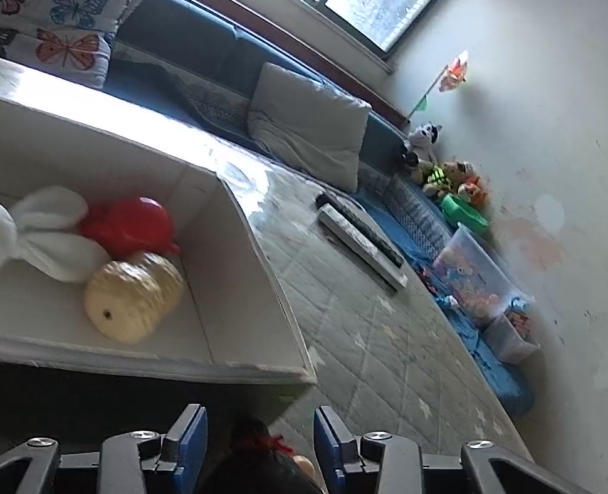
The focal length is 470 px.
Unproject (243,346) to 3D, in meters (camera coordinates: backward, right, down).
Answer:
(-0.270, -0.036, 0.059)

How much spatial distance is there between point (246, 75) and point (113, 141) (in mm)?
1774

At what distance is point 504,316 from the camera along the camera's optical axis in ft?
5.884

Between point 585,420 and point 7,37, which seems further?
point 585,420

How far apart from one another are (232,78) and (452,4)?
5.869 feet

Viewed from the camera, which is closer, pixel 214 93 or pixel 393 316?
pixel 393 316

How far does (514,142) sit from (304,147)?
1.114m

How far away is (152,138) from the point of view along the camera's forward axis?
512mm

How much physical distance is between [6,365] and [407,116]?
2.890 m

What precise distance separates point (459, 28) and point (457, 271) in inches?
66.87

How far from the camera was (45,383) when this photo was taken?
0.473 feet

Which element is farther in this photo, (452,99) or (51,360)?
(452,99)

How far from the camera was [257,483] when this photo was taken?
184mm

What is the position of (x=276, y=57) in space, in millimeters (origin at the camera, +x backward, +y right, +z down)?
(-1956, -106, -846)

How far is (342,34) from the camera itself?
2718 mm

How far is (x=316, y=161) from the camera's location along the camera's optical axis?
6.660 ft

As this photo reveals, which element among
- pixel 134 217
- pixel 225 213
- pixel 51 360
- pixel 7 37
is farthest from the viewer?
pixel 7 37

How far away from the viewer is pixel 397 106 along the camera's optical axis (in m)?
2.866

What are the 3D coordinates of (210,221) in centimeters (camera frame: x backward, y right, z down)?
(-34.2, -6.8, -1.9)

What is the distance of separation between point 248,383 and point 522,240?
7.118 ft

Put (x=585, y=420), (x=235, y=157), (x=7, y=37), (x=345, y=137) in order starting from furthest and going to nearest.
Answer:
(x=345, y=137)
(x=585, y=420)
(x=7, y=37)
(x=235, y=157)

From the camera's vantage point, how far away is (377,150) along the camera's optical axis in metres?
2.379

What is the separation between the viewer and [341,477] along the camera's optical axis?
102 mm
